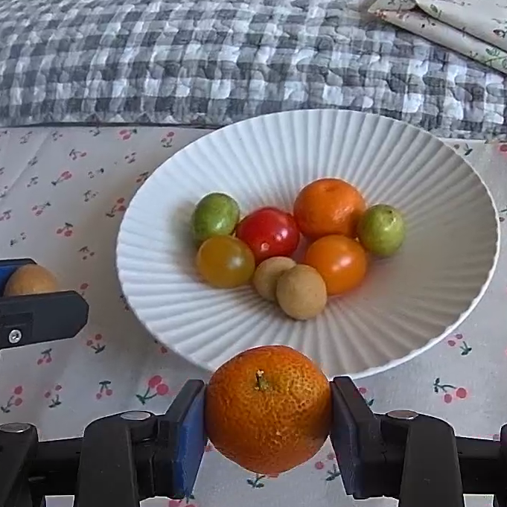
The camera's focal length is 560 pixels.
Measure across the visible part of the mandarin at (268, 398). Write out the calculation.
Real span ~ 3.2 cm
Edges: (268, 346), (268, 474)
Apparent span = 474 - 346 = 128 px
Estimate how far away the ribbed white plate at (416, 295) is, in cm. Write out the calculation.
Real span ~ 21.2 cm
Edges: (118, 243), (498, 243)
Apparent span = 498 - 118 = 380 px
Depth = focal length * real span / apparent span = 560 * 21.2 / 380 = 31.2 cm
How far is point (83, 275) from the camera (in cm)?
35.5
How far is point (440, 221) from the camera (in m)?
0.315
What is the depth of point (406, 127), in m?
0.357
